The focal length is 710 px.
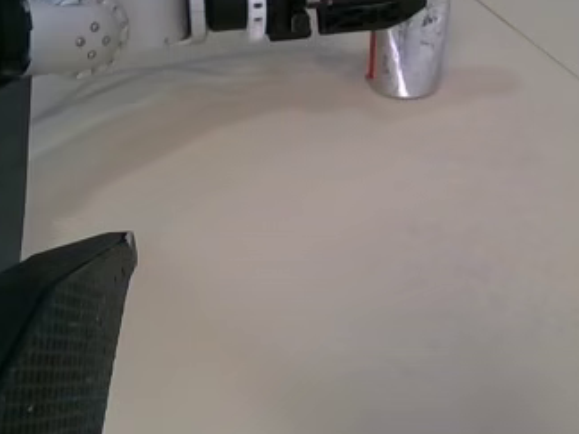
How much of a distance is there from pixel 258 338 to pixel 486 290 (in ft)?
0.379

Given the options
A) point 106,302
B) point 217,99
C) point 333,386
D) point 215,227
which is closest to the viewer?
point 106,302

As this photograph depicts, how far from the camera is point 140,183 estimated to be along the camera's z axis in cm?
42.1

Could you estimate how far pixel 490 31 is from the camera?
595 mm

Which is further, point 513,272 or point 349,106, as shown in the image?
point 349,106

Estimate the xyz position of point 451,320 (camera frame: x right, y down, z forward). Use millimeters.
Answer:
(77, 49, 333)

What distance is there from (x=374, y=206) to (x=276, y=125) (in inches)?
4.15

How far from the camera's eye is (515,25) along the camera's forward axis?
1.975ft

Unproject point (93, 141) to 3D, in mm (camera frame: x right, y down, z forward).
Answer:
(-124, -48, 455)

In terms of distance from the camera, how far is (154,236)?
0.384 meters

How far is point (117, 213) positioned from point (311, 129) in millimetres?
141

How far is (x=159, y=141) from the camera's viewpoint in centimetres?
45.5

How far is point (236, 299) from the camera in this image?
0.346 metres

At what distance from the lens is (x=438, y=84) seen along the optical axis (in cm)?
50.5

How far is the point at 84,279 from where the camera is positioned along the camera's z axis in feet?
0.278

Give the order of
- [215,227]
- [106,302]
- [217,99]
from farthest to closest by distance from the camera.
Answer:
[217,99], [215,227], [106,302]

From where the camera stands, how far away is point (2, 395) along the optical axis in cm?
6.5

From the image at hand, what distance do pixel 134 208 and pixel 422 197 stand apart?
0.164 m

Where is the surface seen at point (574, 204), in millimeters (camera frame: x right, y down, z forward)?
(165, -7, 401)

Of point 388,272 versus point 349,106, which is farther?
point 349,106

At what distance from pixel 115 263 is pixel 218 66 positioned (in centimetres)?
45.7

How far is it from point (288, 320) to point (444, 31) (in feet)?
0.814
